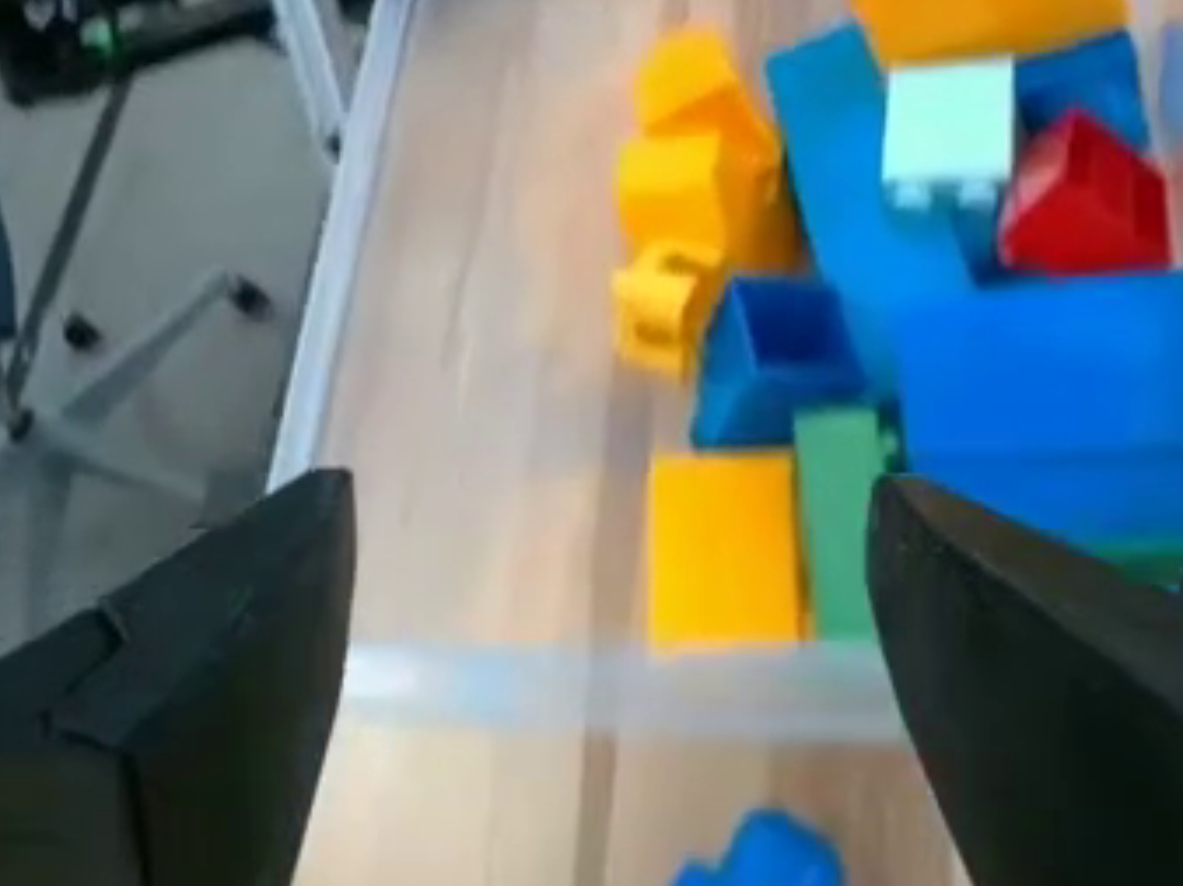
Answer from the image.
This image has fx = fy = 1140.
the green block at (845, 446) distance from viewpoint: 26.2 centimeters
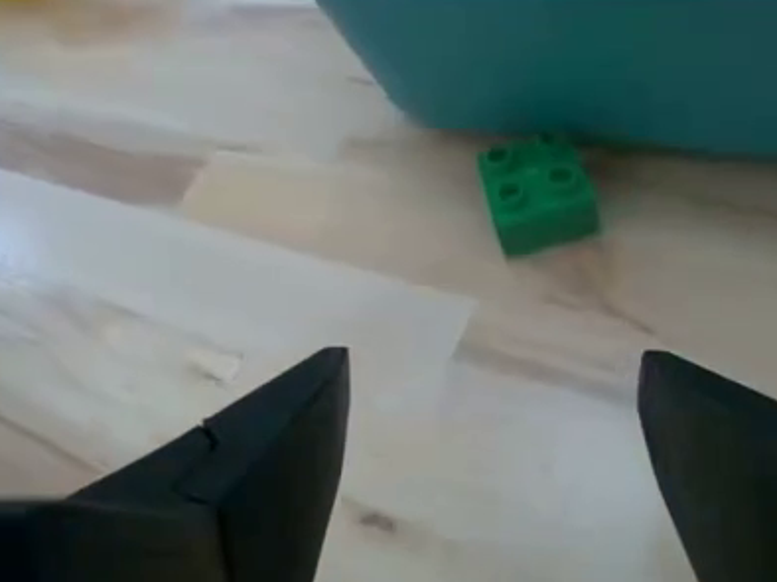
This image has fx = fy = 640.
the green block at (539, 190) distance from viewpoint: 19.8 centimeters
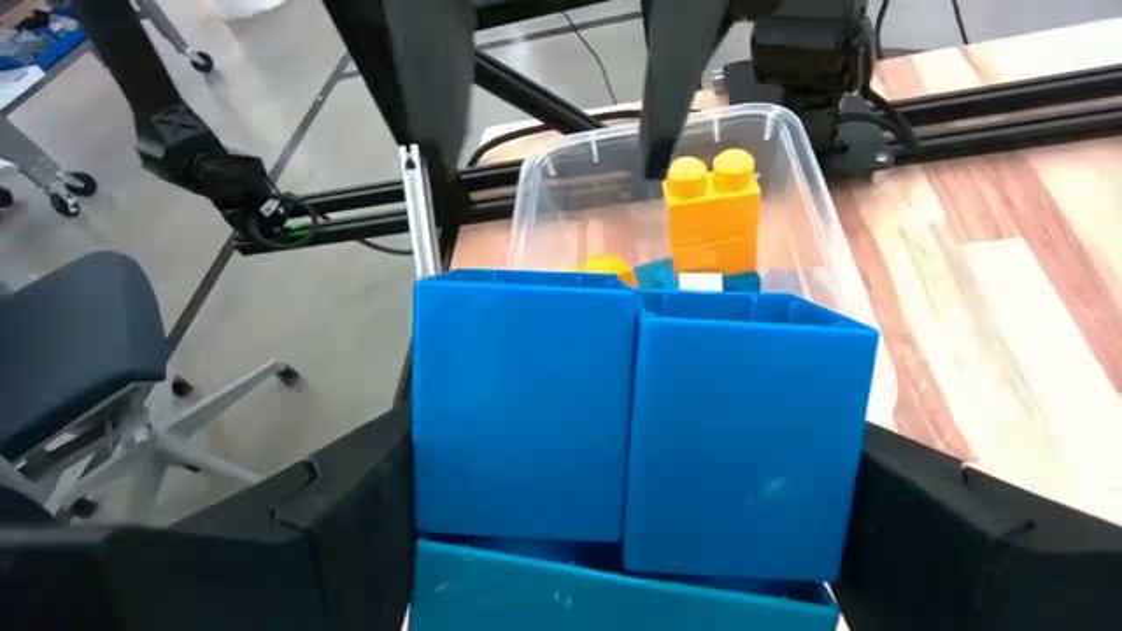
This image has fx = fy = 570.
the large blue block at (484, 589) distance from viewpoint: 8.1 centimeters
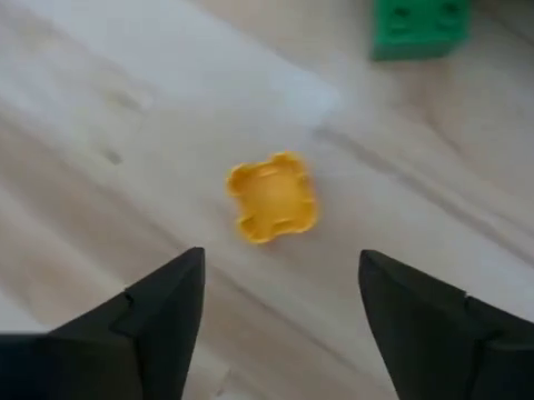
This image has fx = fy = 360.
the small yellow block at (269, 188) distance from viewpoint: 14.8 centimeters
